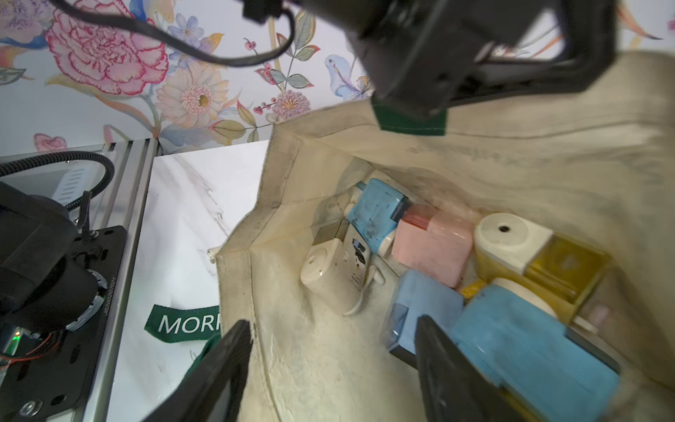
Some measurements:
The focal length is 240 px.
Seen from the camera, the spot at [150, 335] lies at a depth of 262 millimeters.
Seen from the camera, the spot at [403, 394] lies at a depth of 239 millimeters.
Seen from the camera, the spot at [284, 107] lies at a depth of 535 millimeters.
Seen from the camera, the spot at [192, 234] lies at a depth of 346 millimeters.
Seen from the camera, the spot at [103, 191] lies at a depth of 389 millimeters.
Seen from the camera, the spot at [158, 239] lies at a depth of 338 millimeters.
